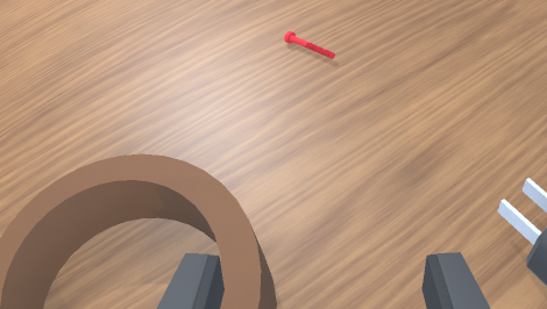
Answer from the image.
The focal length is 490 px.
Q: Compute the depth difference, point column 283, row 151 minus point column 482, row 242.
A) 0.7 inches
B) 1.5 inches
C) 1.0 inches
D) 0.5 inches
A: B
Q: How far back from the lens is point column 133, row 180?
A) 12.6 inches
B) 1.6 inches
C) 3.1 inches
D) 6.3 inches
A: D
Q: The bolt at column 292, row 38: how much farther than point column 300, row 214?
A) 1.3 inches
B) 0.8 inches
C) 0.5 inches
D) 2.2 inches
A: D
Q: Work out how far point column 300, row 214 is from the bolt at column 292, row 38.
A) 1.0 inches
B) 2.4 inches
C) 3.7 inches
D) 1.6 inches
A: C
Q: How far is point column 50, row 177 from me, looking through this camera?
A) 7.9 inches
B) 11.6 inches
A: A
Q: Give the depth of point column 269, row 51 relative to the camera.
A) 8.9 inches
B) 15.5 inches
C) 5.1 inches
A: A
